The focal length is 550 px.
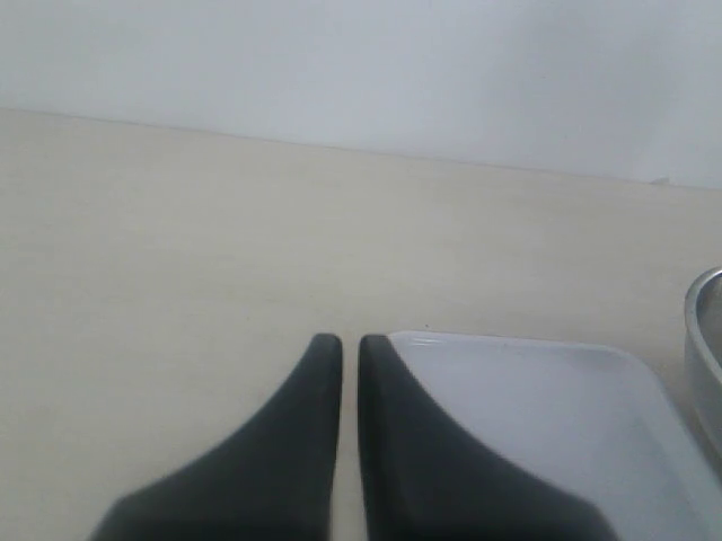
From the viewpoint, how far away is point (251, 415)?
0.34 m

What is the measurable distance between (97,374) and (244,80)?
1.390ft

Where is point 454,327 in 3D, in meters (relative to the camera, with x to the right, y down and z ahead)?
(0.074, 0.063, 0.430)

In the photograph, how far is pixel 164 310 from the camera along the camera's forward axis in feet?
1.36

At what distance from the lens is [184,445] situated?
319 mm

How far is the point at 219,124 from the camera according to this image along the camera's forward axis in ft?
2.33

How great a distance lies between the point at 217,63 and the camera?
66.4 centimetres

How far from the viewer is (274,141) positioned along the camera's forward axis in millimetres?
711

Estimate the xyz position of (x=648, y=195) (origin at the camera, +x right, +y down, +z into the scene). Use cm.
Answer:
(34.9, -6.0, 67.5)

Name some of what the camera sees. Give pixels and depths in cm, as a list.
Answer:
- white tray [543, 417]: 36.0 cm

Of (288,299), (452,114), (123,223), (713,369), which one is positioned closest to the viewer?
(713,369)

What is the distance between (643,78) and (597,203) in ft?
0.48

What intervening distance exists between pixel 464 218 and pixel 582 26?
246 millimetres

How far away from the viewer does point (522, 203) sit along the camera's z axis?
2.050 feet

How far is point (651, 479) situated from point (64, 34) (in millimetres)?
725

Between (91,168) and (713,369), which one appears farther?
(91,168)

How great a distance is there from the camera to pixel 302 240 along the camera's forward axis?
515mm

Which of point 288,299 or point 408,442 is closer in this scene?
point 408,442
